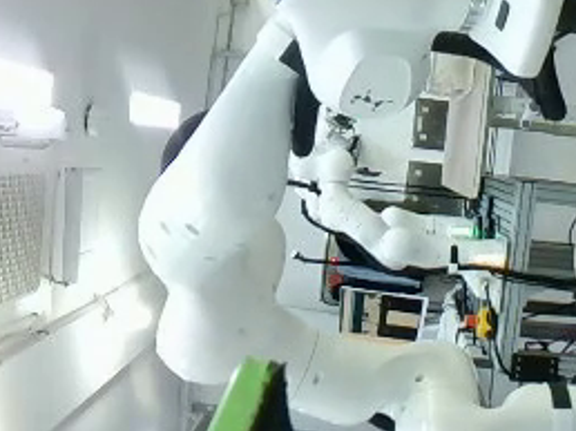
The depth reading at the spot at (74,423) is 15.7 ft.
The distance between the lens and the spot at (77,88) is 15.8 ft.
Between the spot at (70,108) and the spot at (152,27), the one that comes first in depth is the spot at (70,108).
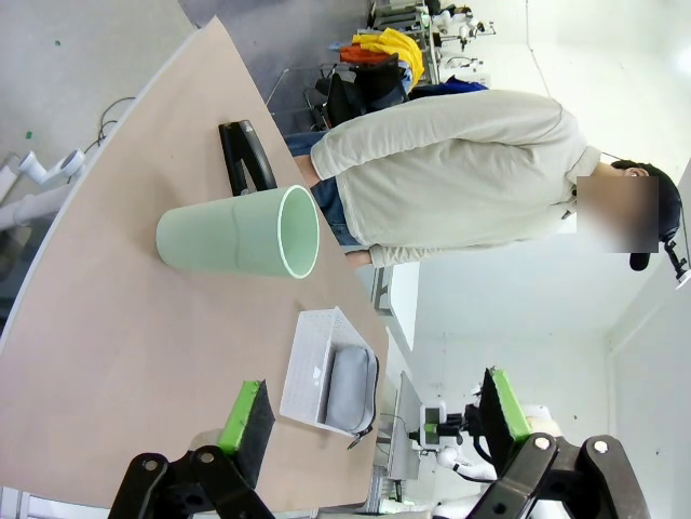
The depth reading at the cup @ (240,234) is 1.1 ft.
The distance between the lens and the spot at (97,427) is 1.0 ft.
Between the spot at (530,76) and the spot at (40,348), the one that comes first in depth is the spot at (40,348).
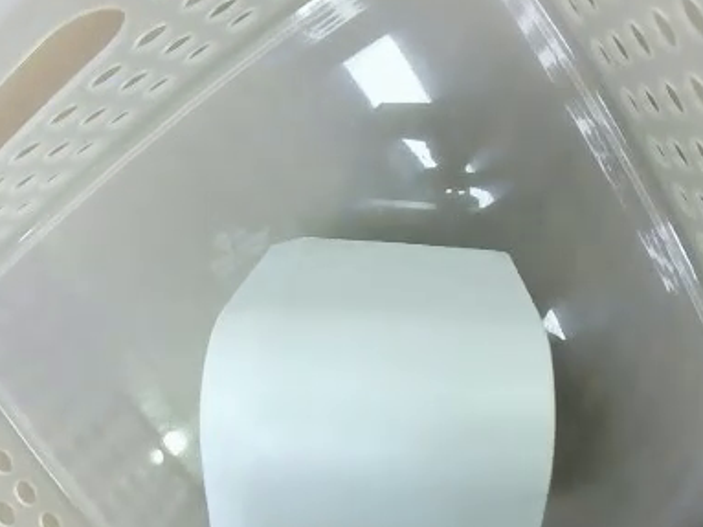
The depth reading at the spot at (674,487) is 0.5 ft.
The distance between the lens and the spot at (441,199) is 0.5 ft.
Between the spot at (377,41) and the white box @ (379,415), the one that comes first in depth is the white box @ (379,415).
